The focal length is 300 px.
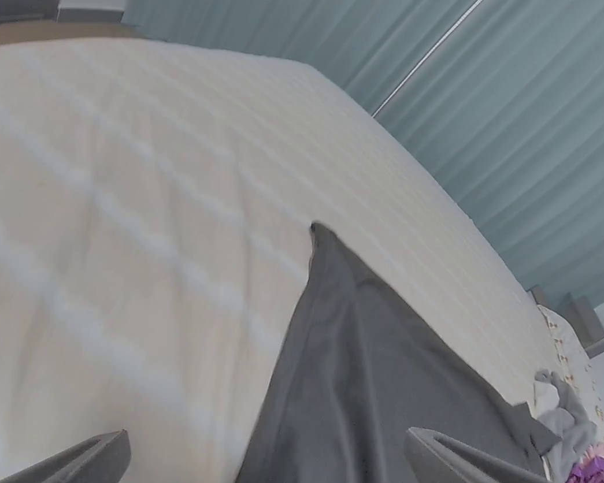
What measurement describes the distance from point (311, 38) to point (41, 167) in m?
1.56

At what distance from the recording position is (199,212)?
0.24 meters

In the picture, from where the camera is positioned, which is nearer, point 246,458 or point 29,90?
point 246,458

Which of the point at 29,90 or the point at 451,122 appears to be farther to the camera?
the point at 451,122

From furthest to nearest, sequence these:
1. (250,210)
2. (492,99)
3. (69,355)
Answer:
(492,99), (250,210), (69,355)

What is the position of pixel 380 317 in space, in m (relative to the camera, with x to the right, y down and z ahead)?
(0.079, 0.074, 0.290)

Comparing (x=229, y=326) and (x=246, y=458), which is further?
(x=229, y=326)

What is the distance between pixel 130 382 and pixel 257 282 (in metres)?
0.12

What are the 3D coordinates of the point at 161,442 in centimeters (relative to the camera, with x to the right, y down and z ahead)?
(-6.9, 9.9, 11.8)

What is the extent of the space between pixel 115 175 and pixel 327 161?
357mm

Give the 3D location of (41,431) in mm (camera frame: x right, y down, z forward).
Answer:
(-115, 81, 86)

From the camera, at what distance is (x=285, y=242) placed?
0.29 meters

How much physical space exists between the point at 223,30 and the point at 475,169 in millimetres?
1504

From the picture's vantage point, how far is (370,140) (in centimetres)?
84.1

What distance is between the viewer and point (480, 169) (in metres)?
1.39

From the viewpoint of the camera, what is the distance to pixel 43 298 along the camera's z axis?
123mm

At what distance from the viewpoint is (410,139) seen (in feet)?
4.72

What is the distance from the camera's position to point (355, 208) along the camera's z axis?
44.5 centimetres

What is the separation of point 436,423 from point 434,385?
0.148ft

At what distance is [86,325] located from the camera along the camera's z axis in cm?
13.1

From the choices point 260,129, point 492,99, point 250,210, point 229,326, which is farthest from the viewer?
point 492,99

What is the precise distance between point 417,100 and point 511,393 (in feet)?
4.32

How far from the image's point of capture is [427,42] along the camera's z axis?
1.23 metres
